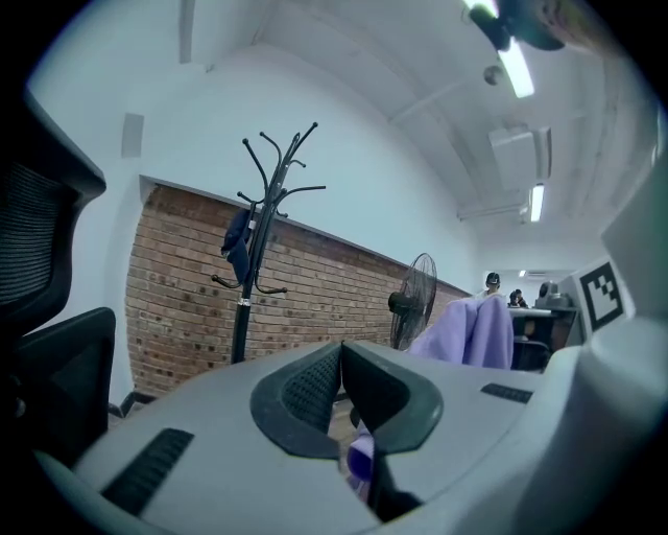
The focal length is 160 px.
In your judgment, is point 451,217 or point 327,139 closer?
point 327,139

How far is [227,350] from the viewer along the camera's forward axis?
2.579 feet

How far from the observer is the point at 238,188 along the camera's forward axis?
2.339 ft

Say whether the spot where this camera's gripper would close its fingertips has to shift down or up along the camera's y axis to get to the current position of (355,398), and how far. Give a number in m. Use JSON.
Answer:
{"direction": "down", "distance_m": 0.035}

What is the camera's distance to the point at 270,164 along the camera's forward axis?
797 millimetres

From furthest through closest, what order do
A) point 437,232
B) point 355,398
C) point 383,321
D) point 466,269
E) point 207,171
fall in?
1. point 466,269
2. point 437,232
3. point 383,321
4. point 207,171
5. point 355,398

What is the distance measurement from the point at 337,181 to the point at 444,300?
2.496 metres

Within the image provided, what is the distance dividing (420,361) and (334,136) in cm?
144.0

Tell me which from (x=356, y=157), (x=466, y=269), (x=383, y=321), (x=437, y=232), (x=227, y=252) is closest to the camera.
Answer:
(x=227, y=252)

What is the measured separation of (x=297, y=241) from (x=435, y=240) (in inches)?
70.44

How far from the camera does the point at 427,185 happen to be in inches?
71.34

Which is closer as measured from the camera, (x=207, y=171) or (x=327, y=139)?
(x=207, y=171)

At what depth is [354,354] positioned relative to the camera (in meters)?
0.093

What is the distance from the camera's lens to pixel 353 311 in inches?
51.16

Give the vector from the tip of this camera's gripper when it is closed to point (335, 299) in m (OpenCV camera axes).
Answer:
(-0.016, 0.211, 1.097)

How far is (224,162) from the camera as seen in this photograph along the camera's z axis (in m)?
0.658

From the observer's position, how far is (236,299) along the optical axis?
0.837m

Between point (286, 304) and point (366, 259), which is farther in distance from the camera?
point (366, 259)

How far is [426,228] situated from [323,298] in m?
1.497

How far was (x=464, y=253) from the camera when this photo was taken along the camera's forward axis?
2.693 metres

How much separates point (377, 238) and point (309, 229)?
0.572m

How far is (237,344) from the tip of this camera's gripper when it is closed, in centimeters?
58.0

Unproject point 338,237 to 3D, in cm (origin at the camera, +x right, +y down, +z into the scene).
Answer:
(1.5, -19.2, 107.8)

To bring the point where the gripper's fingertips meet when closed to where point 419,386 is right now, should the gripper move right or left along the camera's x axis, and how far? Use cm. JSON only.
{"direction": "right", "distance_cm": 2.5}

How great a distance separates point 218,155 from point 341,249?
3.370 feet

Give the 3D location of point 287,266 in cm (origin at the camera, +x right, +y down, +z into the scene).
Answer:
(-32.2, 1.0, 100.9)

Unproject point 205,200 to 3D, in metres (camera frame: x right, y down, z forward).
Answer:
(-0.772, -0.384, 0.729)
